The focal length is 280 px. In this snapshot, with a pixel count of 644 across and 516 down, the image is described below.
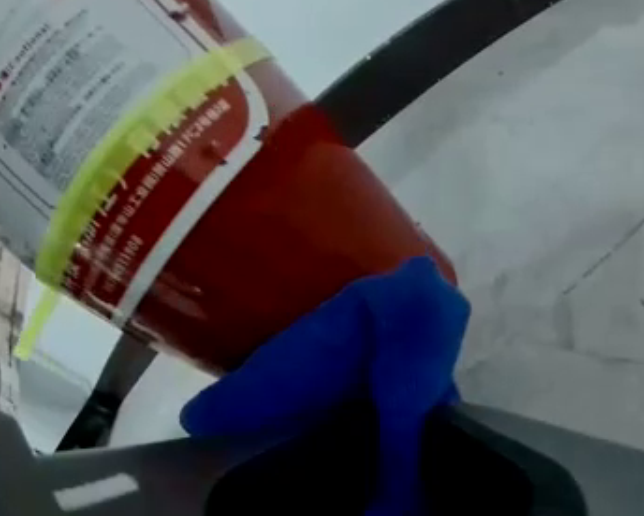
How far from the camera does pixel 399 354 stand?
91 mm

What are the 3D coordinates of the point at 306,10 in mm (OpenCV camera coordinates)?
(-39, -313, 305)

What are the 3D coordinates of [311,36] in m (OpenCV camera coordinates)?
(-0.029, -0.284, 0.322)

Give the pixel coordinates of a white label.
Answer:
(36, 36)

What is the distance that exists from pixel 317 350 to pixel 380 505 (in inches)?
2.56

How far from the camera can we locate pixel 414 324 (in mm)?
92

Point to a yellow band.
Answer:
(148, 131)

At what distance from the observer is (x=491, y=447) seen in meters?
0.053

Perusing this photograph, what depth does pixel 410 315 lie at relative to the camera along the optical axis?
9.2 centimetres

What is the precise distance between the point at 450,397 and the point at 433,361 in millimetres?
16

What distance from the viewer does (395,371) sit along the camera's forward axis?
0.090 m

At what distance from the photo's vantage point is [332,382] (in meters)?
0.097

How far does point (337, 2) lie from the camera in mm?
296

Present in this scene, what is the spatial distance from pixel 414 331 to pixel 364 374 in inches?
0.94

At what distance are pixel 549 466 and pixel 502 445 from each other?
0.52 inches

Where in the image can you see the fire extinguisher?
(251, 232)

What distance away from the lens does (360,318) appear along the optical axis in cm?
9.5
